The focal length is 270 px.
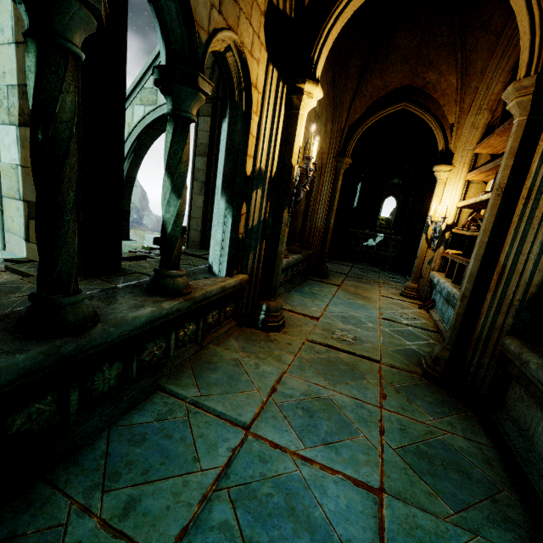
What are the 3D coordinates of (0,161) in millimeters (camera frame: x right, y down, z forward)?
(-5316, -2155, 5324)

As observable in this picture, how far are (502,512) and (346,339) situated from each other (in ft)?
7.40

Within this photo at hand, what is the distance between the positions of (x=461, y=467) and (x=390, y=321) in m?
3.12

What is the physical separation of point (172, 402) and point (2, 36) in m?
6.94

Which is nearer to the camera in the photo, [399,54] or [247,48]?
[247,48]

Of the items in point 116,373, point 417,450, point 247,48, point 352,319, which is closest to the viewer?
point 116,373

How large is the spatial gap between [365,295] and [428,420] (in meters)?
4.24

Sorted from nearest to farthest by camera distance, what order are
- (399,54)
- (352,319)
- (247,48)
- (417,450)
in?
(417,450) → (247,48) → (352,319) → (399,54)

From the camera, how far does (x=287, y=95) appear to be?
3340 mm

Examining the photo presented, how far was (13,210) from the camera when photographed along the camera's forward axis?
542cm

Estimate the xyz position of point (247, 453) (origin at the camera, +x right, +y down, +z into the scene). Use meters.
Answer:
(-0.17, 1.32, 1.96)

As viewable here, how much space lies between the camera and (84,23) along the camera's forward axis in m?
1.38

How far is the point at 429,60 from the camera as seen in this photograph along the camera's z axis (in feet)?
19.3

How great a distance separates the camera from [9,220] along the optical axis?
551cm

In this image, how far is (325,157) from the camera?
677 cm

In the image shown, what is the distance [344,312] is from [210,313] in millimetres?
2931

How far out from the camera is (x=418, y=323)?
508cm

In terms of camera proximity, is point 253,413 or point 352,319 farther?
point 352,319

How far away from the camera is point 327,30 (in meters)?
3.15

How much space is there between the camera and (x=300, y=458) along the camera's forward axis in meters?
1.98

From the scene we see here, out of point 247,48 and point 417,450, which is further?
point 247,48

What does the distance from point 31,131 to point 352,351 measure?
3656 mm

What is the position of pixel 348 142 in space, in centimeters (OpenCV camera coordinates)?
(196, -328, 693)
